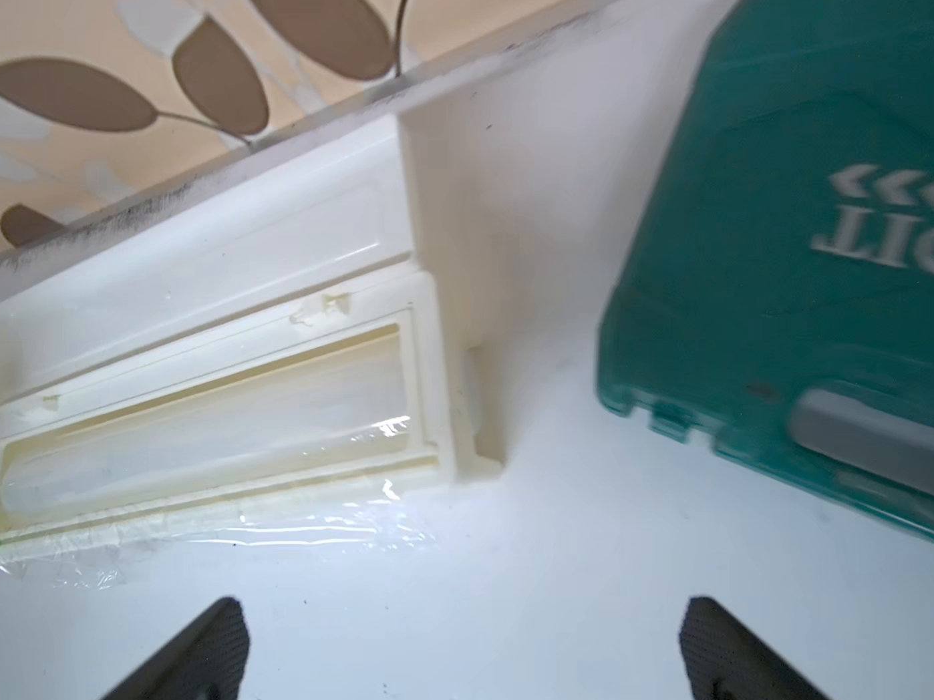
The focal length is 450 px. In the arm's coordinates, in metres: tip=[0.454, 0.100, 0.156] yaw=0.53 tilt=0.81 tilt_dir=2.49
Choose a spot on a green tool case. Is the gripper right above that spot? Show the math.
Green tool case: pixel (882, 253)
Spot straight below the gripper: (561, 560)
Offset right in the image ≈ 0.126 m
Offset up in the image ≈ 0.106 m
Image right, in the arm's axes = (cos(yaw), sin(yaw)) = (cos(0.53), sin(0.53)) = (0.863, 0.506)
Image up, in the arm's axes = (-sin(yaw), cos(yaw)) = (-0.506, 0.863)
Move = offset right · image right + offset up · image up = 0.126 · (0.863, 0.506) + 0.106 · (-0.506, 0.863) = (0.055, 0.155) m
Target = tip + move = (0.454, 0.100) + (0.055, 0.155) = (0.509, 0.255) m
Length of the move = √(0.055² + 0.155²) = 0.164 m
Lined up (within 0.02 m)? 0.164 ≥ 0.02, so no
